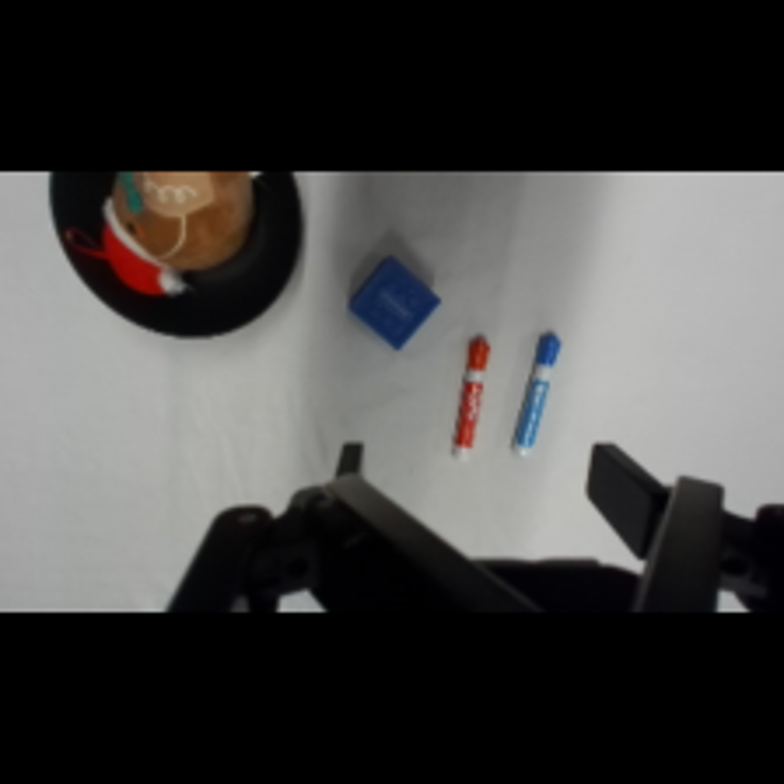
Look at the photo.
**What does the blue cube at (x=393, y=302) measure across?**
60 mm

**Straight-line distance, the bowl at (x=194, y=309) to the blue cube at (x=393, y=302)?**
167 mm

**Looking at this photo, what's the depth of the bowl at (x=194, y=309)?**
355 mm

